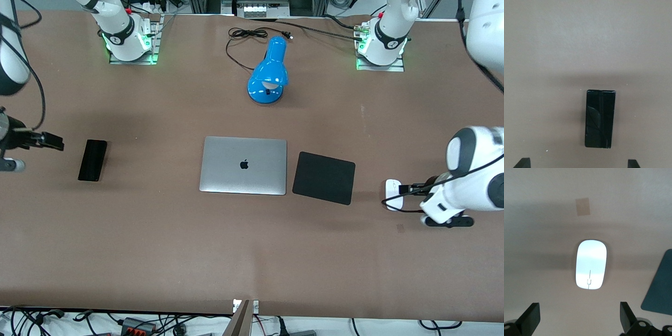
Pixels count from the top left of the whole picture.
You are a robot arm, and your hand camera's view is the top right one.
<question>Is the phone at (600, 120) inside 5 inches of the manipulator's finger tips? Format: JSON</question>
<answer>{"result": false}</answer>
